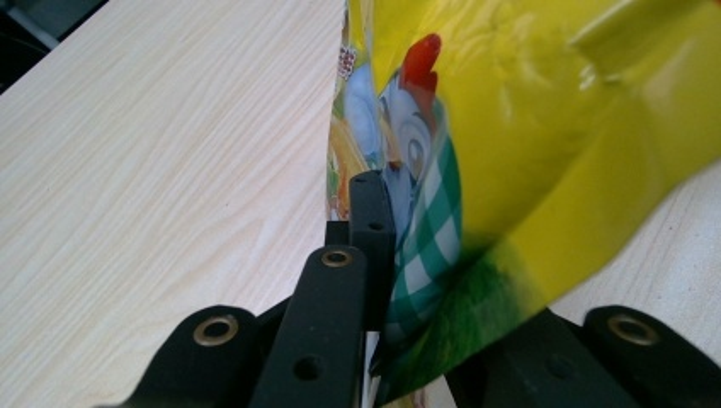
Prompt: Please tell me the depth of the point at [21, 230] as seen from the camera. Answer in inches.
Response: Looks like 10.1 in.

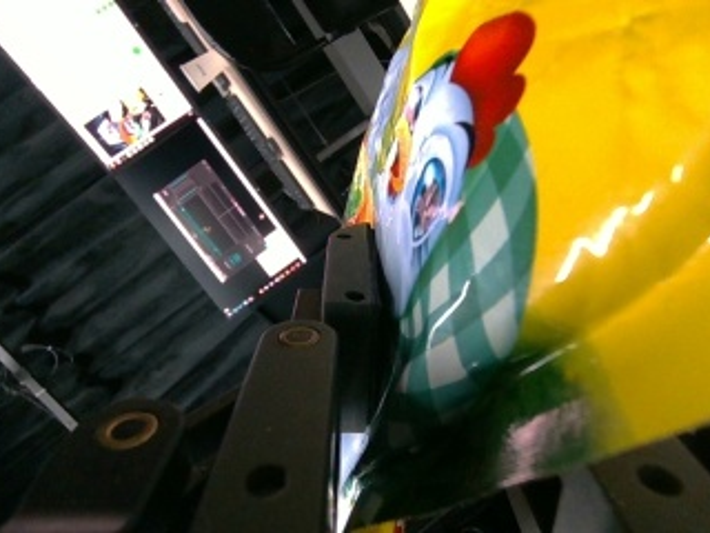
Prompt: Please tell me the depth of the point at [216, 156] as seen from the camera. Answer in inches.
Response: Looks like 66.5 in.

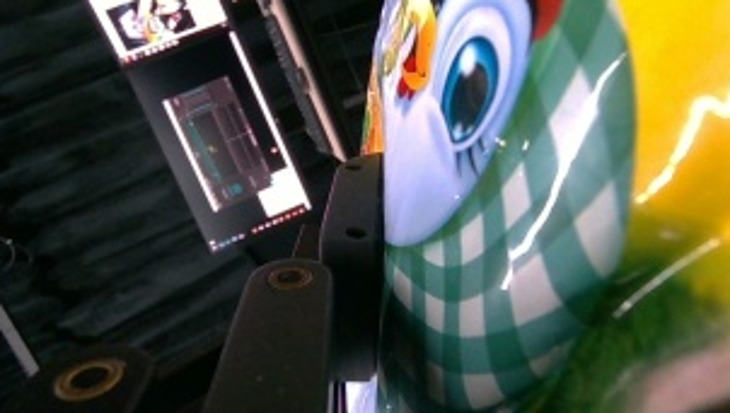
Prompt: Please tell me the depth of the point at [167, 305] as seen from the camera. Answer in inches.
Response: Looks like 91.3 in.

